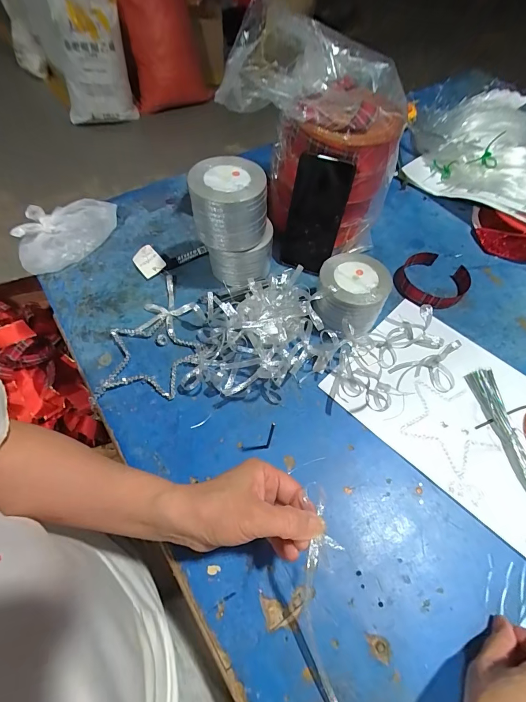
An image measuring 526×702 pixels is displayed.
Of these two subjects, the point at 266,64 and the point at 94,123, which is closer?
the point at 266,64

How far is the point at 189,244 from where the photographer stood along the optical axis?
58.3 centimetres

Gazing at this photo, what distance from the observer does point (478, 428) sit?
0.43m

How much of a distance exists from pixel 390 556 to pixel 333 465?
103 mm

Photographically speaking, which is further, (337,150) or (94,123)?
(94,123)

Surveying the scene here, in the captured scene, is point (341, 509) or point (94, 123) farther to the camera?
point (94, 123)

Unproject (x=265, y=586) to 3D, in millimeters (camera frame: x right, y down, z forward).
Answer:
(3, 231, 343)

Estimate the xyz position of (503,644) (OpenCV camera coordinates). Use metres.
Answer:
(0.207, 0.252, 0.300)

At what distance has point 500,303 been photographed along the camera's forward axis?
1.729ft

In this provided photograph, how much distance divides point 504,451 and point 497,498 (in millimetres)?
57

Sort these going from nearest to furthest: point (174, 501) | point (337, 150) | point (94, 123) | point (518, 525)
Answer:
point (174, 501)
point (518, 525)
point (337, 150)
point (94, 123)

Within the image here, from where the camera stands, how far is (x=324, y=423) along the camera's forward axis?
429 millimetres

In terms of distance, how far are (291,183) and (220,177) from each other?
12.6 centimetres

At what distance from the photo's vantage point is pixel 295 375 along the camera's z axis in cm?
45.1

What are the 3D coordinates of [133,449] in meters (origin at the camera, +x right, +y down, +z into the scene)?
(-0.152, 0.115, 0.408)

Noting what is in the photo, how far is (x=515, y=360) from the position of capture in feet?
1.57

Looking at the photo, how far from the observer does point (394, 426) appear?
1.406 ft

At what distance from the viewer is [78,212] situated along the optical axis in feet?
1.87

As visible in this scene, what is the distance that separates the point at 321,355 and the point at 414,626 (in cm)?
29.0

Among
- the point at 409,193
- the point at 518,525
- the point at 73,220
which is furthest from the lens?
the point at 409,193

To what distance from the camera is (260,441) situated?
416mm

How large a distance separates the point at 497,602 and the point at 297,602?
0.19 m

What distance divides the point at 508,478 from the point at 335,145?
0.45m
